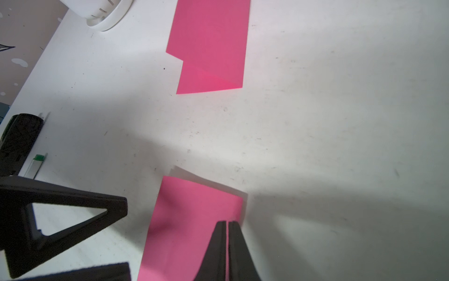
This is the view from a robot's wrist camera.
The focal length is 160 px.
Is the pink paper at (x=190, y=207) further left than the gripper is? Yes or no? Yes.
How far away along the pointing direction is the pink paper at (x=190, y=207) from the gripper fingertips in millimetres? About 27 millimeters.
